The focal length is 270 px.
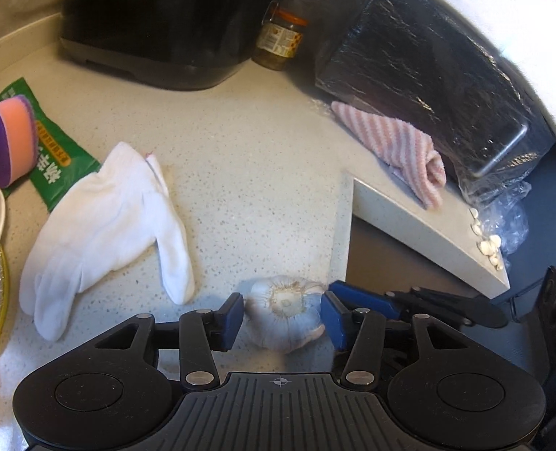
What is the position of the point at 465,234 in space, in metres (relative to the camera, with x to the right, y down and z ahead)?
(0.337, 0.014, 0.410)

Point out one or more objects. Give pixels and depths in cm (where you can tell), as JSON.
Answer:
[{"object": "garlic bulb", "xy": [286, 313]}, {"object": "green wrapper", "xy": [49, 157]}, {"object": "white glove", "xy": [108, 226], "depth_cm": 17.2}, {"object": "speckled counter", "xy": [250, 168], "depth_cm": 27.1}, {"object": "foil-wrapped appliance", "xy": [442, 77], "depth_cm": 32.2}]

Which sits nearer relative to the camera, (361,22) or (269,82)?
(361,22)

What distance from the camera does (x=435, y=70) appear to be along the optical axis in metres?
0.319

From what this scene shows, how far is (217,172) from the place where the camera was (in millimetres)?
249

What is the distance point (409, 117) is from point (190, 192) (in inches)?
14.68

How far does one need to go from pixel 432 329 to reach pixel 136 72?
375 millimetres

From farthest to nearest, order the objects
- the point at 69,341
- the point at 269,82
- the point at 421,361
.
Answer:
1. the point at 269,82
2. the point at 69,341
3. the point at 421,361

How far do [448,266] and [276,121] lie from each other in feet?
1.193

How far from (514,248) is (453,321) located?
0.505 metres

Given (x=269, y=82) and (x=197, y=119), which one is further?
(x=269, y=82)

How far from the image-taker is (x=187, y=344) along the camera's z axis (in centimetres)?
7.8

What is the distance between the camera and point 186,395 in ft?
0.168

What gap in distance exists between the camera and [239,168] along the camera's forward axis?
26.4 centimetres

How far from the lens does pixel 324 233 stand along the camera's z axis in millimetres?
260

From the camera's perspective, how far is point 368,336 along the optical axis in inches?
3.22

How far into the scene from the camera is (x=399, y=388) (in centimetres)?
5.1

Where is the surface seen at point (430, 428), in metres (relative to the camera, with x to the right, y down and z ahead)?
(0.030, 0.040, 0.036)
